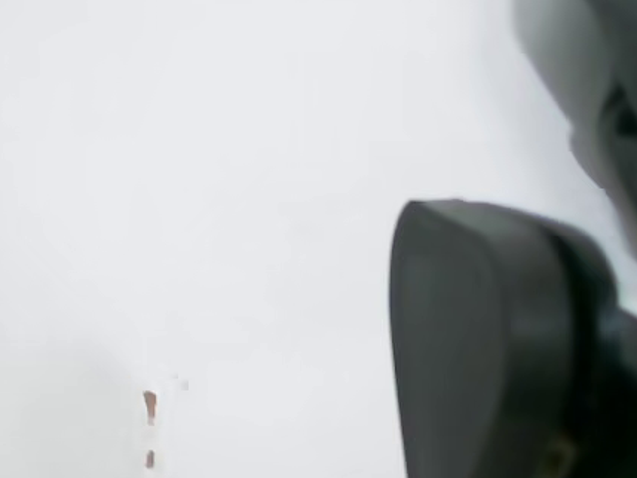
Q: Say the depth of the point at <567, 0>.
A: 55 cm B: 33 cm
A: B
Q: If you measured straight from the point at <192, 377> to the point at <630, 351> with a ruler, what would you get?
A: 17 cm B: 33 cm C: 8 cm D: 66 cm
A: A
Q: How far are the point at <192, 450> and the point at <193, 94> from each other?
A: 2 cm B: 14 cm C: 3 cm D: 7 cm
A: B
